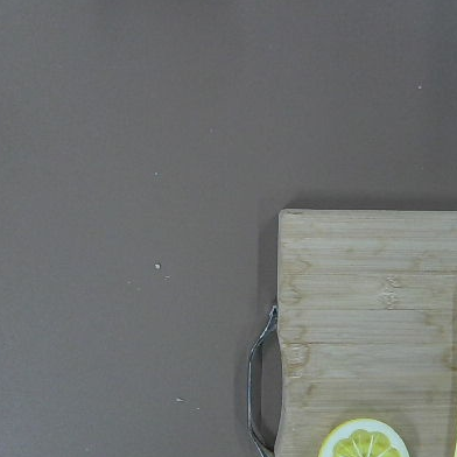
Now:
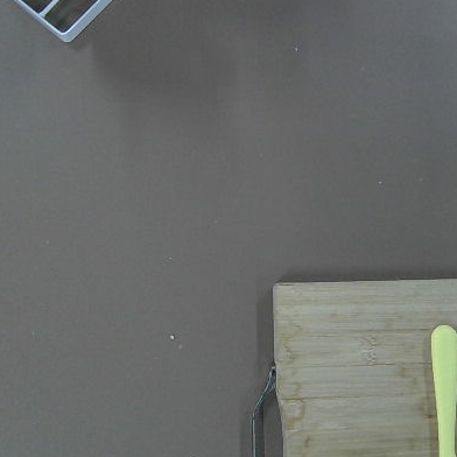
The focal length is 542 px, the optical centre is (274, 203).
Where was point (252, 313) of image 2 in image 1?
[253, 241]
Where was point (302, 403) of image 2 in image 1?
[306, 348]
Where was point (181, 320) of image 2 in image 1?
[168, 246]
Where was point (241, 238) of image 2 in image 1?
[243, 152]
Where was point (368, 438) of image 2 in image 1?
[380, 390]
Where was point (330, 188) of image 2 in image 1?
[357, 92]
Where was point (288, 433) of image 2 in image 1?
[289, 379]
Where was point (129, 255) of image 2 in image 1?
[107, 168]
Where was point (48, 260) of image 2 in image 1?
[8, 170]
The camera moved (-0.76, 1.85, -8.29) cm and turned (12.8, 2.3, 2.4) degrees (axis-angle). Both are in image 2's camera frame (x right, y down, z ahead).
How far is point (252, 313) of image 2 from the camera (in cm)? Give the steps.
Match in image 1: (253, 241)
Lens distortion: small
With the camera's turn undone = (253, 241) rotated by (-12.8, -2.3, -2.4) degrees = (234, 368)
Shift in y = 368 - 313 = 55 px
Pixels from centre = 368 - 203 = 165 px
Depth = (focal length * move down - pixels from centre * move ahead) / shift = (542 * 1.85 - 165 * (-8.29)) / 55 = (1002.7 - (-1367.85)) / 55 = 2370.55 / 55 = 43.1 cm
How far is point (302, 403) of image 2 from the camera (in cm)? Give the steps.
Match in image 1: (306, 348)
Lens distortion: small
With the camera's turn undone = (306, 348) rotated by (-12.8, -2.3, -2.4) degrees = (295, 487)
Shift in y = 487 - 403 = 84 px
Pixels from centre = 487 - 203 = 284 px
Depth = (focal length * move down - pixels from centre * move ahead) / shift = (542 * 1.85 - 284 * (-8.29)) / 84 = (1002.7 - (-2354.36)) / 84 = 3357.06 / 84 = 40.0 cm
